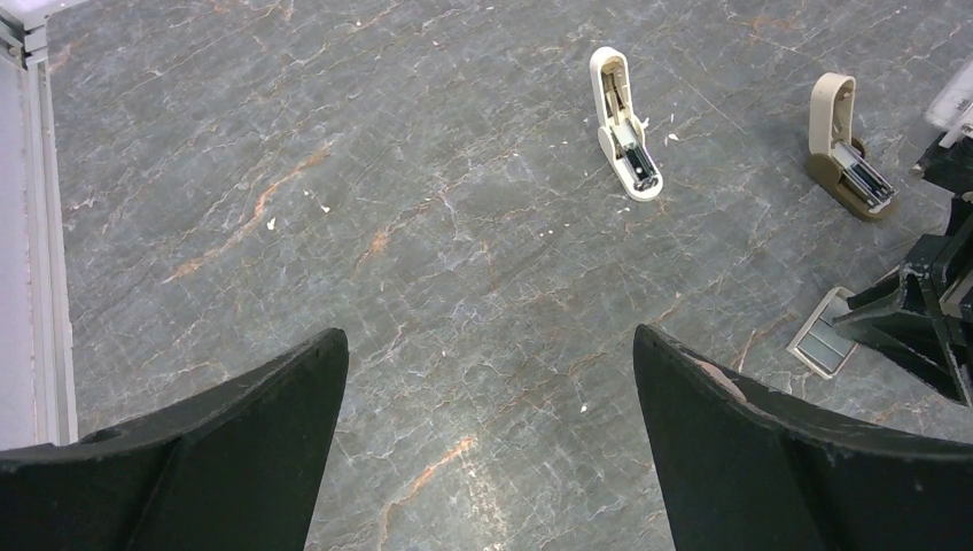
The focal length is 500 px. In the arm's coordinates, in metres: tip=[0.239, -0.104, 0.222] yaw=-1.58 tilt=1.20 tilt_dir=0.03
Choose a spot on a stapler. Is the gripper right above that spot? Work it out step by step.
Stapler: pixel (620, 125)
Going straight down, the gripper lands at: (527, 396)
Gap right in the image ≈ 0.078 m
Gap up in the image ≈ 0.197 m
Image right, in the arm's axes = (cos(yaw), sin(yaw)) = (cos(-1.58), sin(-1.58)) = (-0.009, -1.000)
Image up, in the arm's axes = (-sin(yaw), cos(yaw)) = (1.000, -0.009)
Move = gap right · image right + gap up · image up = 0.078 · (-0.009, -1.000) + 0.197 · (1.000, -0.009) = (0.196, -0.080) m
Target = tip + move = (0.239, -0.104) + (0.196, -0.080) = (0.435, -0.184) m
Length of the move = √(0.196² + (-0.080)²) = 0.212 m
Lined up (within 0.02 m)? 0.212 ≥ 0.02, so no
